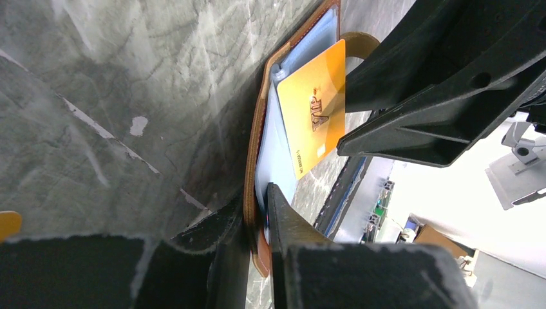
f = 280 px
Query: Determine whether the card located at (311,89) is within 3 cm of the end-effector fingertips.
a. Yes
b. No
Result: b.
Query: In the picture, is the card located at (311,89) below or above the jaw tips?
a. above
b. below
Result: a.
